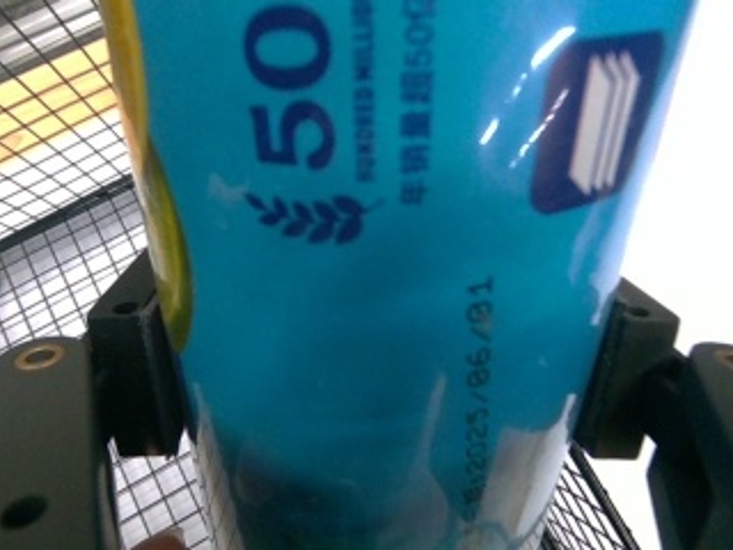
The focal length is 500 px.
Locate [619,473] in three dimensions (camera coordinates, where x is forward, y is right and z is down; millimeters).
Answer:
(258, 126, 99)

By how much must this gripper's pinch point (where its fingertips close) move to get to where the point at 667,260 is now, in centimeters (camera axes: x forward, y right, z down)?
(17.0, 16.2, -1.0)

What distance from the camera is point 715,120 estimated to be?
0.990 feet

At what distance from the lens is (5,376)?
6.4cm

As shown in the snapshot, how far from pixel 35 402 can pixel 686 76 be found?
14.24 inches

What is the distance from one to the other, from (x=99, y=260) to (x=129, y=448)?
0.21 m

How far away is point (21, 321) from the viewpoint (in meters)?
0.24

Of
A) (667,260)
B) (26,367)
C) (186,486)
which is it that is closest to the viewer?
(26,367)

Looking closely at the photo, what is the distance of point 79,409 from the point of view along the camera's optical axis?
0.06 meters

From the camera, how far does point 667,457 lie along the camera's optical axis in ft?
0.26

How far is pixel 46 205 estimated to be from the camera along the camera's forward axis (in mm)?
251

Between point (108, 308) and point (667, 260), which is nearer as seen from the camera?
point (108, 308)

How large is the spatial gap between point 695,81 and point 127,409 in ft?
1.16

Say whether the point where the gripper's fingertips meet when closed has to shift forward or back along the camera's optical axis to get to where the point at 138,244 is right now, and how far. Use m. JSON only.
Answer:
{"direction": "forward", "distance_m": 0.147}

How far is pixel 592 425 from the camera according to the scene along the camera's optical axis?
0.09 metres

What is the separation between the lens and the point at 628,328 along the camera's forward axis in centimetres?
7.8

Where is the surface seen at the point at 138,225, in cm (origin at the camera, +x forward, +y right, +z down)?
(26.0, -12.4, -2.7)

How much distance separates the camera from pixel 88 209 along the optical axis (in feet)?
0.84

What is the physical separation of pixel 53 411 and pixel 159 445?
2.4 centimetres

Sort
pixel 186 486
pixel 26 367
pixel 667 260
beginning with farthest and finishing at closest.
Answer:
pixel 667 260 → pixel 186 486 → pixel 26 367

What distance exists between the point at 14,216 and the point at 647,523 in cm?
35.7

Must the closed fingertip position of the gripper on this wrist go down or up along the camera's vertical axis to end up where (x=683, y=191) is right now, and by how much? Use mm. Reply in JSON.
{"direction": "up", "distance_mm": 49}

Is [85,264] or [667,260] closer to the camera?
[85,264]

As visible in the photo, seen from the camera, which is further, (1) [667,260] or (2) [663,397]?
(1) [667,260]

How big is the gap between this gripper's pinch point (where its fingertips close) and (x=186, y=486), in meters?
0.18

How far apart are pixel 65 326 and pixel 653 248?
0.32m

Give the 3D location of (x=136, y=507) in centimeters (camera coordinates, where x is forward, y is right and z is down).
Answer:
(22.9, -11.0, 11.2)
